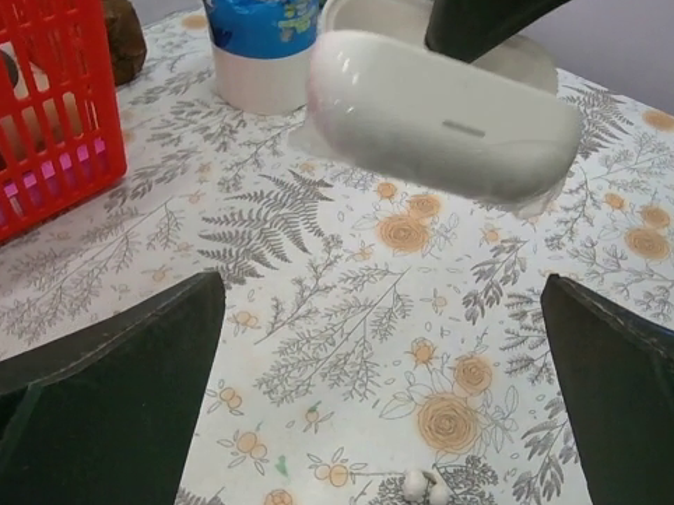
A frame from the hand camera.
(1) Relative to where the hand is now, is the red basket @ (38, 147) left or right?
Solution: Left.
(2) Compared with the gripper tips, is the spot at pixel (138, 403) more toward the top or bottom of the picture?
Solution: Bottom.
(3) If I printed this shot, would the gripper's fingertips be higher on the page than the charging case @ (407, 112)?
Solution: No.
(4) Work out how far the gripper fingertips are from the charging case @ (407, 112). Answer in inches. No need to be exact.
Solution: 2 inches.
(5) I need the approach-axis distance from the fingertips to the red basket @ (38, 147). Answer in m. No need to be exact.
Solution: 0.23 metres.
